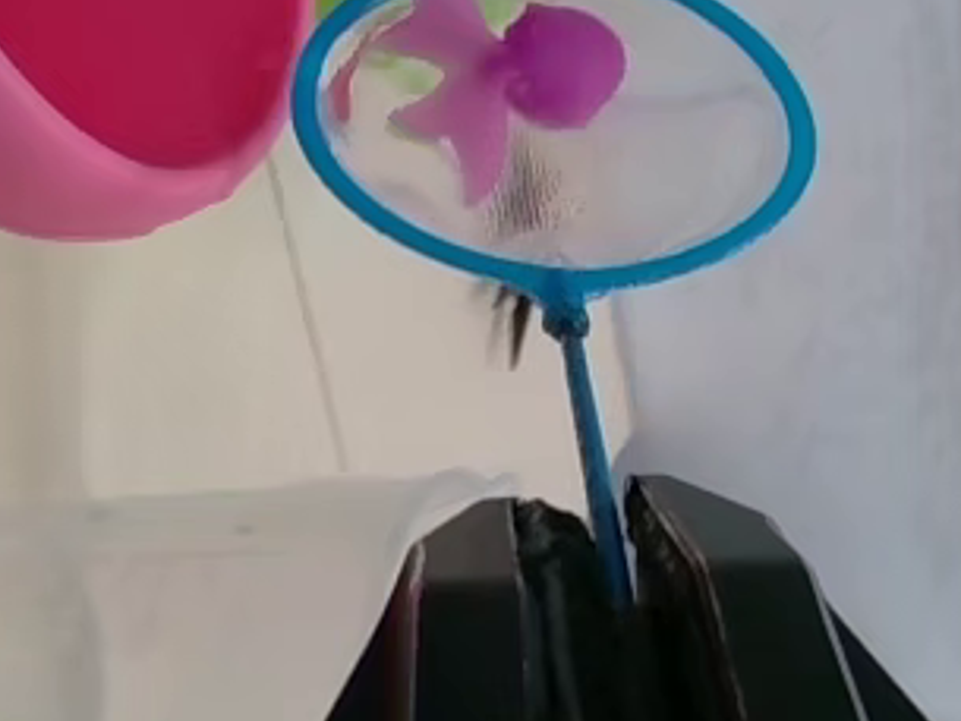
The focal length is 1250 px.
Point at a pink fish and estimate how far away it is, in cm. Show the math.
Pixel: (552, 73)
Edges: (376, 33), (568, 127)
Size in pixels = sqrt((568 - 376)^2 + (127 - 33)^2) = 214 px
Actual size ≈ 3.0 cm
Depth = focal length * actual size / size in pixels = 1250 * 3.0 / 214 = 17.5 cm
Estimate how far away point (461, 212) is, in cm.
16.5
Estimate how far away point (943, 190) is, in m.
0.654
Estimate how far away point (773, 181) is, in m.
0.170
